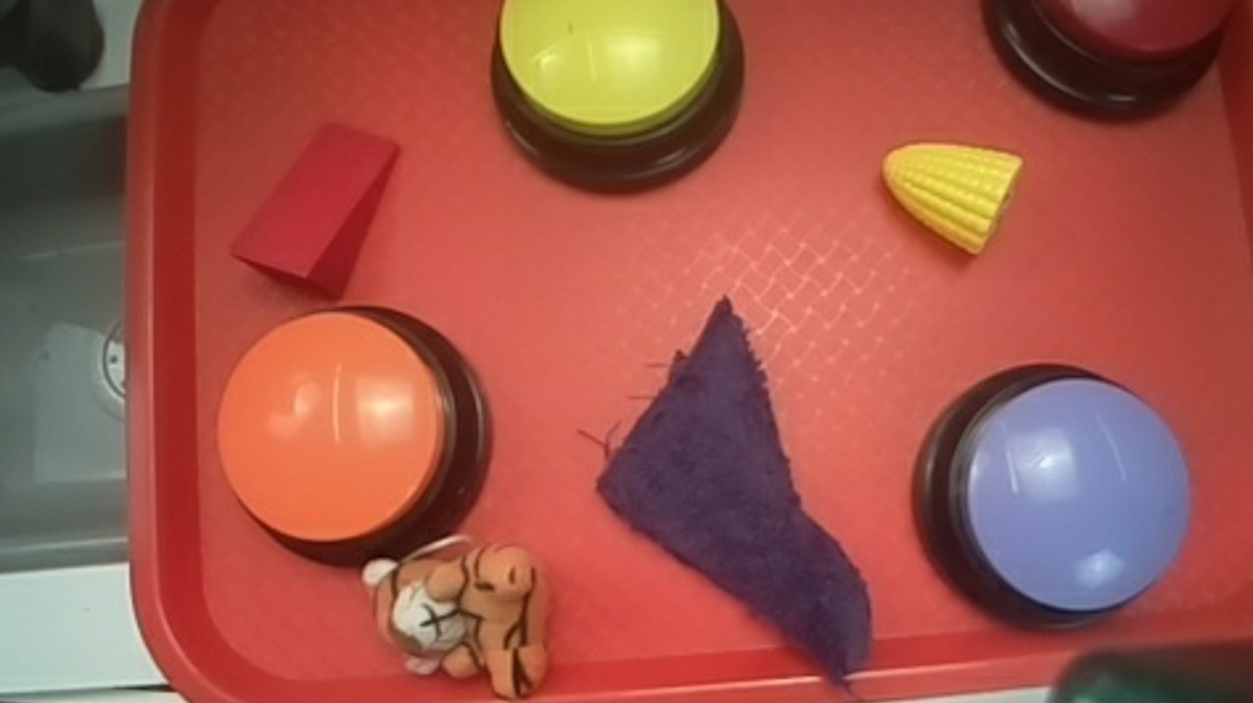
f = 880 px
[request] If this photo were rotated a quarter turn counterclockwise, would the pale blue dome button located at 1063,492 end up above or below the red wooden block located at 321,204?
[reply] above
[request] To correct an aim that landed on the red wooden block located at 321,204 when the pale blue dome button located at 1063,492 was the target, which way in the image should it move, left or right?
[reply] right
